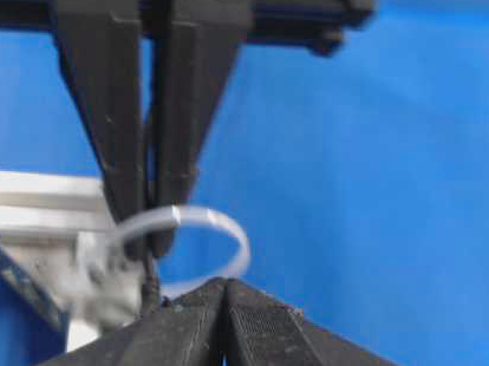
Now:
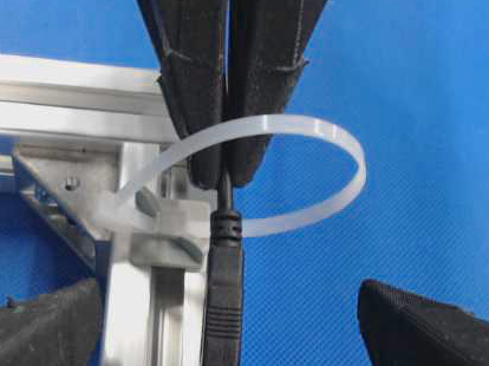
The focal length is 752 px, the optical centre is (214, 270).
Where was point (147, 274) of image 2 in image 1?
[96, 327]
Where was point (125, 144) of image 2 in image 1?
[80, 233]
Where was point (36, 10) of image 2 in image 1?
[9, 135]
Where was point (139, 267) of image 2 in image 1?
[91, 322]
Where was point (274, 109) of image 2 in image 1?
[179, 201]
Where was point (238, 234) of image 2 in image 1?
[156, 290]
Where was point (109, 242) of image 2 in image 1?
[68, 306]
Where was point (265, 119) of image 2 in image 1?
[173, 209]
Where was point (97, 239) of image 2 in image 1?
[59, 304]
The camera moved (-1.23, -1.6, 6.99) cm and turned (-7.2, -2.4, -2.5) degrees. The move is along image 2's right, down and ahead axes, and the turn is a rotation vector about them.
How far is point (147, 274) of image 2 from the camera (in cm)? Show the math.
Match in image 1: (96, 327)
Lens distortion: small
Without the rotation = (96, 327) rotated by (7.2, 2.4, 2.5) degrees = (128, 228)
Shift in y = 228 − 274 = -46 px
Pixels from centre = 228 − 270 = -42 px
Depth = (focal length × move down − pixels from centre × move ahead) ÷ shift = (752 × (-1.6) − (-42) × 6.99) ÷ (-46) = (-1203.2 − (-293.58)) ÷ (-46) = -909.62 ÷ (-46) = 19.8 cm
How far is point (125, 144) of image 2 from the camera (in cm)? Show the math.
Match in image 1: (80, 233)
Lens distortion: small
Without the rotation = (80, 233) rotated by (7.2, 2.4, 2.5) degrees = (114, 133)
Shift in x = 114 − 125 = -11 px
Pixels from centre = 114 − 214 = -100 px
Depth = (focal length × move right − pixels from centre × move ahead) ÷ shift = (752 × (-1.23) − (-100) × 6.99) ÷ (-11) = (-924.96 − (-699)) ÷ (-11) = -225.96 ÷ (-11) = 20.5 cm
